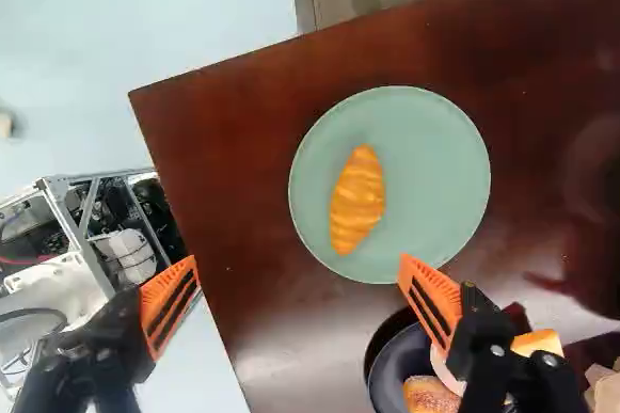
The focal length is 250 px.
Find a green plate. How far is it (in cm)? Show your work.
Location: (432, 177)
Opposite edges: (292, 217), (485, 149)
Span in pixels = sqrt((485 - 292)^2 + (217 - 149)^2) = 205 px
Real span ≈ 25.8 cm
Depth = focal length * real span / span in pixels = 250 * 25.8 / 205 = 31.5 cm
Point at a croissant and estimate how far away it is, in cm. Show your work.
Location: (358, 201)
Opposite edges: (356, 147), (356, 245)
Span in pixels = 245 - 147 = 98 px
Real span ≈ 12.5 cm
Depth = focal length * real span / span in pixels = 250 * 12.5 / 98 = 31.9 cm
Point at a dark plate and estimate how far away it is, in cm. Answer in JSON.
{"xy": [384, 379], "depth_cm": 41.4}
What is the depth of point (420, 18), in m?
0.301
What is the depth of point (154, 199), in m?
1.045
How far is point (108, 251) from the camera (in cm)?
73.4
